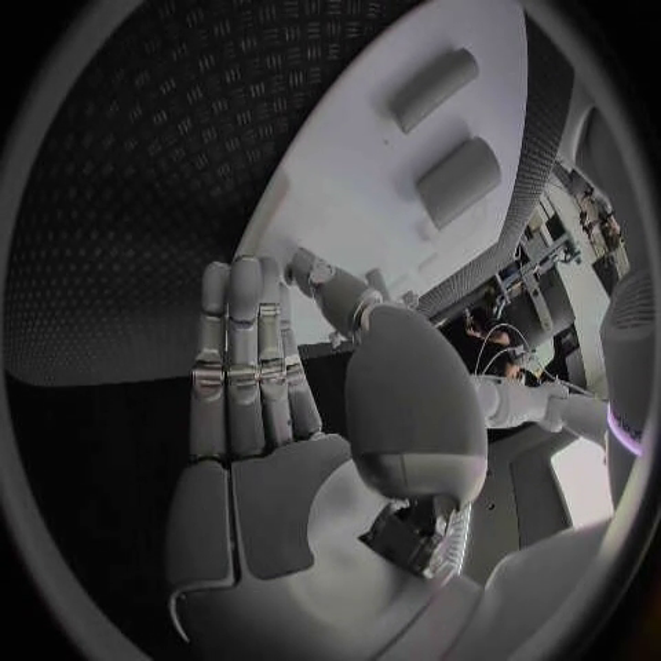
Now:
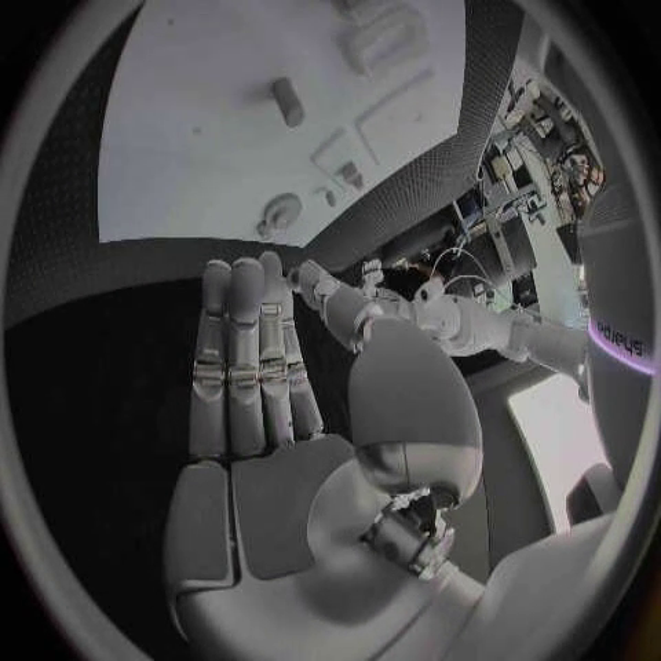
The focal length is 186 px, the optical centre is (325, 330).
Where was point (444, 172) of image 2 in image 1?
[485, 264]
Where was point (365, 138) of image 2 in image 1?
[425, 272]
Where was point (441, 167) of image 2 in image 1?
[483, 262]
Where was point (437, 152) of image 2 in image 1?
[480, 256]
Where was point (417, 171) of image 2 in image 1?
[463, 272]
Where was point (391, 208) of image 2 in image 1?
[438, 298]
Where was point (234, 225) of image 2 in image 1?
[311, 337]
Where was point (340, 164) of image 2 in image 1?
[402, 292]
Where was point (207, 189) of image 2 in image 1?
[299, 323]
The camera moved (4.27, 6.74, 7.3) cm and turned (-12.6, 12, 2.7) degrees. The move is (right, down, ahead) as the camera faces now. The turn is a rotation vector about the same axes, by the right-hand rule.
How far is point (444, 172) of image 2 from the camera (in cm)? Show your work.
In image 1: (485, 264)
Lens distortion: too large to triangulate
Depth by eye ≈ 35.0 cm
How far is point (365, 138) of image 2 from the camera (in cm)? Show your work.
In image 1: (425, 272)
Lens distortion: too large to triangulate
Depth by eye ≈ 19.5 cm
